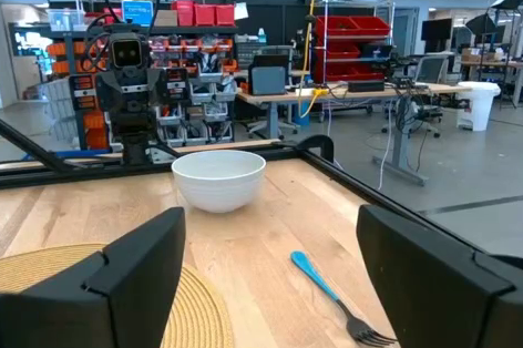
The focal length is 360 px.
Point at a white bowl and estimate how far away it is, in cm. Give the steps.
Location: (209, 195)
Edge pixels: (175, 181), (262, 181)
Size in pixels = 262 - 175 = 87 px
Real size ≈ 12.9 cm
Distance = focal length · real size / size in pixels = 360 · 12.9 / 87 = 53.4 cm
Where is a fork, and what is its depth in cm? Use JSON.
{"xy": [362, 334], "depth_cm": 31.5}
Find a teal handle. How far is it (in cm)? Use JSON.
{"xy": [298, 257], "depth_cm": 43.2}
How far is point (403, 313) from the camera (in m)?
0.083
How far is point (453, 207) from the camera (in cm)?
240.2
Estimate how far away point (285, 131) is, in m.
4.217
